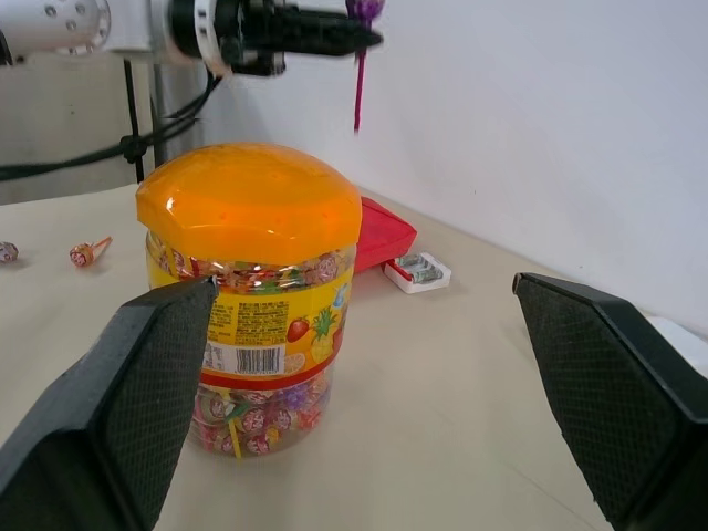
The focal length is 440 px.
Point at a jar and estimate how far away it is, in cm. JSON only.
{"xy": [261, 218], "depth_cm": 24.0}
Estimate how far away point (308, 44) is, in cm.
29.8
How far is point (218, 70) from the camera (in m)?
0.31
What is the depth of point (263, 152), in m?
0.29
